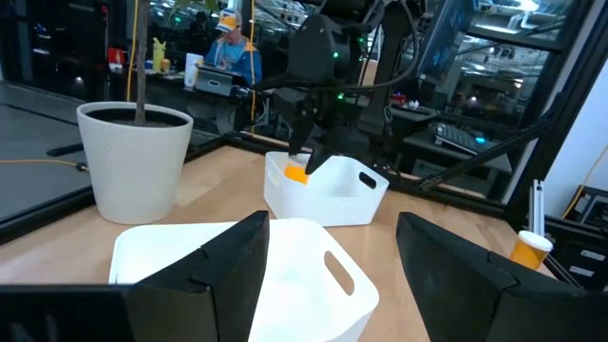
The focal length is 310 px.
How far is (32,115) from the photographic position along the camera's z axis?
309.2 cm

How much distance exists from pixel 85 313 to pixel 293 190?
0.428 metres

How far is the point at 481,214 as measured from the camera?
0.738 metres

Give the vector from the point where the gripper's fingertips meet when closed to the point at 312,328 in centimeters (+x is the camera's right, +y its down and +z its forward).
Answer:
(-0.5, 13.6, 19.9)

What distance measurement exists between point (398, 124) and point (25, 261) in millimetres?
1082

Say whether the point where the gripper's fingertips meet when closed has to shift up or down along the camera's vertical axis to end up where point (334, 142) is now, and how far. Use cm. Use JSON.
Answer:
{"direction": "up", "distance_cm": 6.4}

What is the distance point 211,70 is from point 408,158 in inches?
60.39

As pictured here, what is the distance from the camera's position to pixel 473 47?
2784mm

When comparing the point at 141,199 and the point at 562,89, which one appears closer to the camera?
the point at 141,199

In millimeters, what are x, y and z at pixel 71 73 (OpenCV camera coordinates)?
(-2567, -1099, 3320)

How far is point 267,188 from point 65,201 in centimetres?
28.5

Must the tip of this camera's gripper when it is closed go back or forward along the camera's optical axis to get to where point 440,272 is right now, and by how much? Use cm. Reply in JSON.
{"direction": "back", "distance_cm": 3.1}

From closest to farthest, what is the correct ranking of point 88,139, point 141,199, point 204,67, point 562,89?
1. point 88,139
2. point 141,199
3. point 562,89
4. point 204,67

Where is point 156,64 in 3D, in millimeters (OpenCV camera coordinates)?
(-1172, -857, 2376)

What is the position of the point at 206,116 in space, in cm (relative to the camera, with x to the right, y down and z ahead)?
(-73.7, -42.5, 225.7)

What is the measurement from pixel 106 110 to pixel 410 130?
100.5 centimetres

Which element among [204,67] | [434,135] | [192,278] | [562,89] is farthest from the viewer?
[204,67]

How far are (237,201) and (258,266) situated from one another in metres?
0.458

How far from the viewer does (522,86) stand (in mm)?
2793

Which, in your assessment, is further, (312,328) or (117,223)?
(117,223)

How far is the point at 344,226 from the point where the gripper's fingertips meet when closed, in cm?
42.5

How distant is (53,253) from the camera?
334mm

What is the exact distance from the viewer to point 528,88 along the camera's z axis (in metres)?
2.786

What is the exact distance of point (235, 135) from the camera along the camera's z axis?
2.794 ft

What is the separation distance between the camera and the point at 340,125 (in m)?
0.474

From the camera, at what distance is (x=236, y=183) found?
23.75 inches
